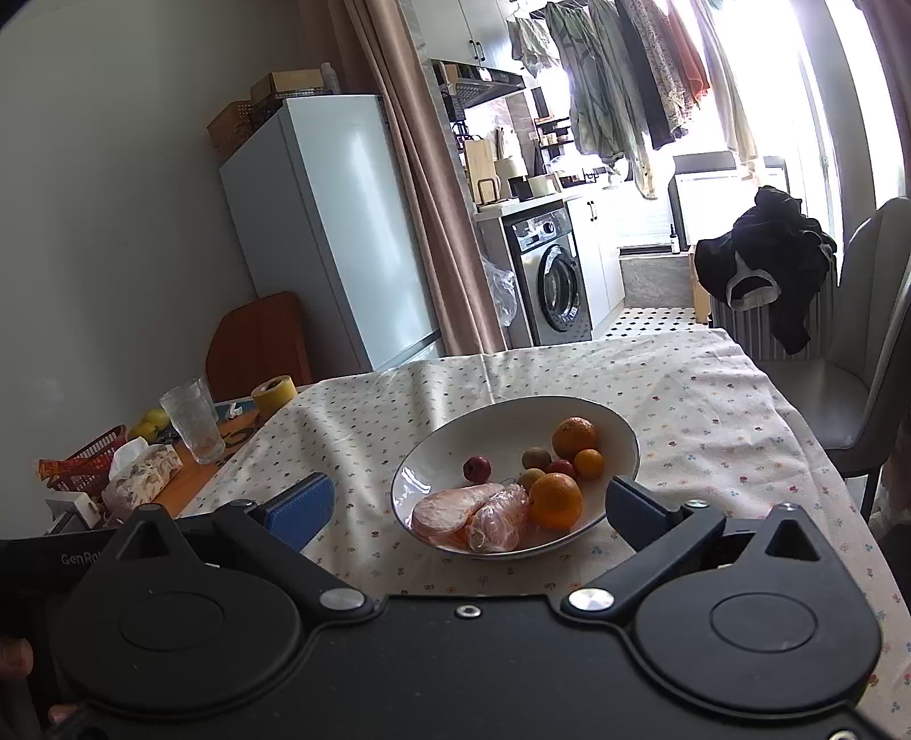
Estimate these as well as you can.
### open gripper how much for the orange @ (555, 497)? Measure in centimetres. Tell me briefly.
3.7 centimeters wide.

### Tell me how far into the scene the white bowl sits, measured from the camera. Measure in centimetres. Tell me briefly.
About 42.0 centimeters.

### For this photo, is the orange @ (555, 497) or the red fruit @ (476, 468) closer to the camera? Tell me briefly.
Closer: the orange

